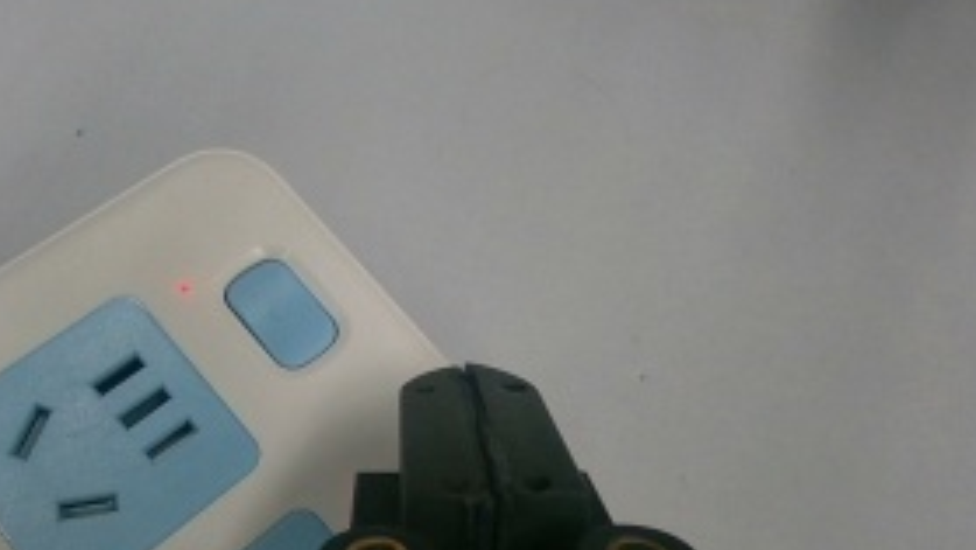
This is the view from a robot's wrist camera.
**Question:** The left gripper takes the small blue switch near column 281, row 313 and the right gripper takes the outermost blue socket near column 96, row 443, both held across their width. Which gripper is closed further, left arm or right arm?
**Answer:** Left arm.

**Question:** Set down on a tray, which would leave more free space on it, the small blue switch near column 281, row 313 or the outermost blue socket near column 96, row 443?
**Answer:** The small blue switch.

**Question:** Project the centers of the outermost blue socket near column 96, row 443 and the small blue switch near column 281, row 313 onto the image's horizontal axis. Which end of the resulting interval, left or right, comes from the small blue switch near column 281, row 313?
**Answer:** Right.

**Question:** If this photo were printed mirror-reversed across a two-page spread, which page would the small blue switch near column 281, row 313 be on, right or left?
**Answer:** Right.

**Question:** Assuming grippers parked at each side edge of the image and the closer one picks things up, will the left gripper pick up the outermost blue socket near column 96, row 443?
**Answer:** Yes.

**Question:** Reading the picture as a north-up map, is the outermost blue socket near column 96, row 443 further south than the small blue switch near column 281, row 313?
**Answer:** Yes.

